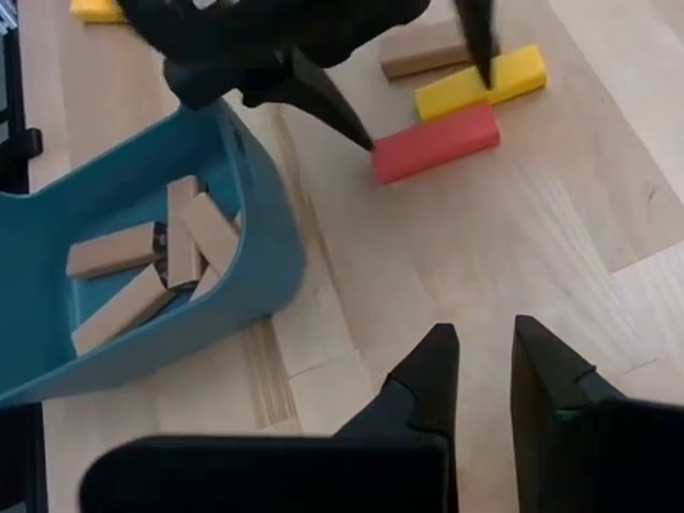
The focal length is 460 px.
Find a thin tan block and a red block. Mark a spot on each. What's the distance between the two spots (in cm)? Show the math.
Thin tan block: at (143, 297), depth ~ 29.1 cm
Red block: at (443, 140), depth ~ 26.5 cm
Gap across the image ~ 21.0 cm
Depth gap = 29.1 - 26.5 = 2.6 cm
Straight-line distance = sqrt(gap across the image**2 + depth gap**2) = sqrt(21.0**2 + 2.6**2) = 21.2 cm
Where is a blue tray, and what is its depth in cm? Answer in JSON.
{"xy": [16, 230], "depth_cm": 30.4}
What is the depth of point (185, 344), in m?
0.259
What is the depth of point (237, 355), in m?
0.282
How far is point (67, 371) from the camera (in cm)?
22.3
